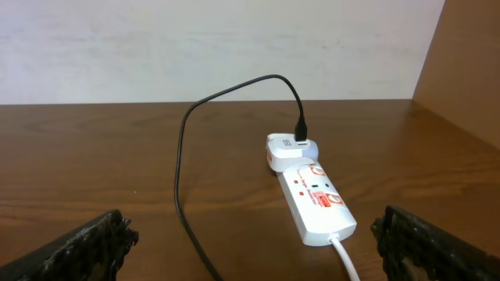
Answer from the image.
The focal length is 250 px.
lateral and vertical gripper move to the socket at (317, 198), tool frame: 0.08 m to the right / 0.13 m down
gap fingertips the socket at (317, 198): 0.24 m
